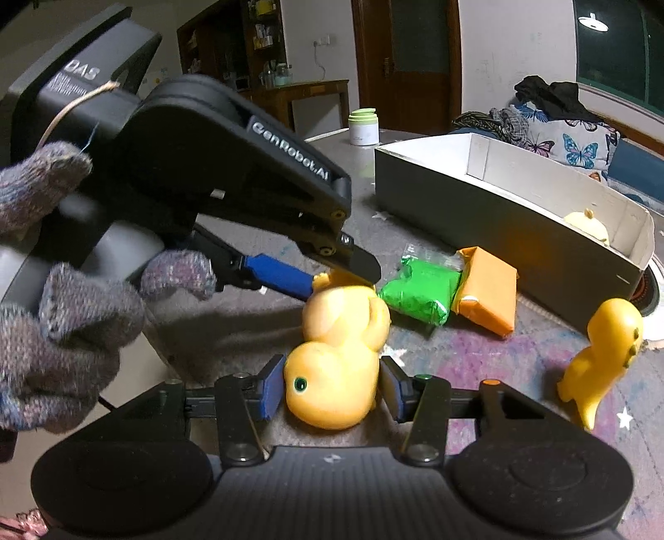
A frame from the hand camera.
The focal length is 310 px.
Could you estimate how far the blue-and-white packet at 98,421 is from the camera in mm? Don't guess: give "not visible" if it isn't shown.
not visible
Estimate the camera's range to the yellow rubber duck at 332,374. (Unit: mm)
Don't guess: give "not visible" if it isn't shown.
123 mm
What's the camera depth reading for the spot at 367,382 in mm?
125 mm
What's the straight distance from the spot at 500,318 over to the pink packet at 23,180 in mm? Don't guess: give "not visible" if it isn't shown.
not visible
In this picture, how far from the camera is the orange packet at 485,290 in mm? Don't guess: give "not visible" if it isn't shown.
187 mm
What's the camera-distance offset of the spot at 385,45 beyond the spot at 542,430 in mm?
1874 mm
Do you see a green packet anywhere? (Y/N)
Y
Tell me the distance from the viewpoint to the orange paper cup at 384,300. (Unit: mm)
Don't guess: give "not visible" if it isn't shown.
not visible
